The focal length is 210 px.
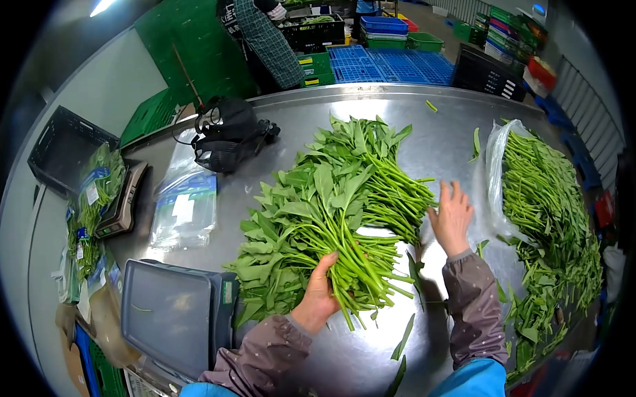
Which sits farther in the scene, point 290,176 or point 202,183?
point 202,183

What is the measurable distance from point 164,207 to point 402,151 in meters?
0.813

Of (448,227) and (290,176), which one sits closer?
(448,227)

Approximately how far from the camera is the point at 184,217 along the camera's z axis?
0.552 metres

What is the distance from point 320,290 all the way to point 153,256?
1.849ft

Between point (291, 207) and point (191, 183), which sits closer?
point (291, 207)

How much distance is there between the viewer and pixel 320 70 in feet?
4.790

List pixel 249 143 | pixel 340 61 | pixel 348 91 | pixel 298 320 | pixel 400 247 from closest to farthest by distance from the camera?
pixel 298 320
pixel 400 247
pixel 249 143
pixel 348 91
pixel 340 61

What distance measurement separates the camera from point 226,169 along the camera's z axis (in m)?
0.637

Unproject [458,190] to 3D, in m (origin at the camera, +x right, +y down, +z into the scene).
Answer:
(0.282, -0.018, 0.353)

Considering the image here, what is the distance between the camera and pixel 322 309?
28.9cm

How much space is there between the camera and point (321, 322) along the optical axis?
0.948 feet

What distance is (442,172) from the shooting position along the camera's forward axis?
0.533m

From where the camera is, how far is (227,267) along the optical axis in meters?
0.480

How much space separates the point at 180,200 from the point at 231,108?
0.377 m

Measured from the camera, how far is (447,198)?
345 millimetres

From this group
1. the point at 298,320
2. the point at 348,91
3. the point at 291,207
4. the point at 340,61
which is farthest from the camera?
the point at 340,61

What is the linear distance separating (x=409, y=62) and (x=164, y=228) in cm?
273.5

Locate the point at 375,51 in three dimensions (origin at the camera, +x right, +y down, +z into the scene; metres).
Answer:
(0.715, -1.813, 2.042)

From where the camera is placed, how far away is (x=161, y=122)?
1.074 meters

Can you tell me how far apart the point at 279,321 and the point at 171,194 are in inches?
23.54

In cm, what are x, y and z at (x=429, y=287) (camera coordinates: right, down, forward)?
(25.5, 20.1, 39.5)

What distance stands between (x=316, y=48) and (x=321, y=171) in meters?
1.952
